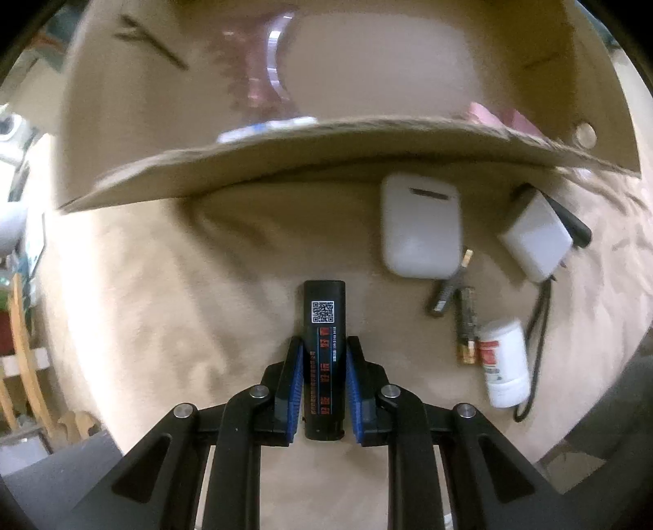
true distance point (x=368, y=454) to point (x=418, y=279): 0.095 m
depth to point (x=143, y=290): 0.114 m
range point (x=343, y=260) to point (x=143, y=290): 0.111 m
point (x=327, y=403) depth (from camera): 0.103 m
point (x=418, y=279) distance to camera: 0.114 m
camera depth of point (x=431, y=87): 0.101 m
